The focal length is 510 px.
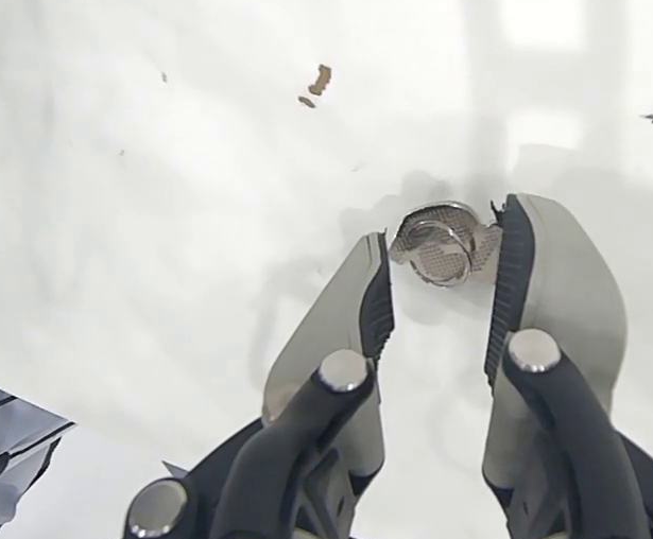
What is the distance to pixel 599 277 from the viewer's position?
0.289ft

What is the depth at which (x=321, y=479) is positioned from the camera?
3.04 inches

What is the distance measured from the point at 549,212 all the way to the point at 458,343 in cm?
6.2

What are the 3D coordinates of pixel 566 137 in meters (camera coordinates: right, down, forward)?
(0.053, -0.030, 0.106)

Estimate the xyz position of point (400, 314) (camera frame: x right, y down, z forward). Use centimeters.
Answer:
(2.1, 1.4, 15.8)

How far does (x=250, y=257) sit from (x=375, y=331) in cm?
6.8

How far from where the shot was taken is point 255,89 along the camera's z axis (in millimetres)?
133

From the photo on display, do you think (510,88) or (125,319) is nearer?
(510,88)

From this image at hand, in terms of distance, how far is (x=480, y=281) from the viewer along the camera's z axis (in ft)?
0.454

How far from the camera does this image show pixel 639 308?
0.123 m

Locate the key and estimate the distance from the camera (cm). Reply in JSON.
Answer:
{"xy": [442, 248], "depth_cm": 12.4}

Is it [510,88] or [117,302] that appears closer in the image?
[510,88]

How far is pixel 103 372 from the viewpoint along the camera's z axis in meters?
0.242

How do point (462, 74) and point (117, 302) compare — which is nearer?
point (462, 74)

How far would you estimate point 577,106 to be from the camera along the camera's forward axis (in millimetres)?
101

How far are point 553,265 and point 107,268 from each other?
16.0cm

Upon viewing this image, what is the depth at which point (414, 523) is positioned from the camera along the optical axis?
0.738 feet

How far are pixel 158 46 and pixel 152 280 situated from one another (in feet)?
0.276
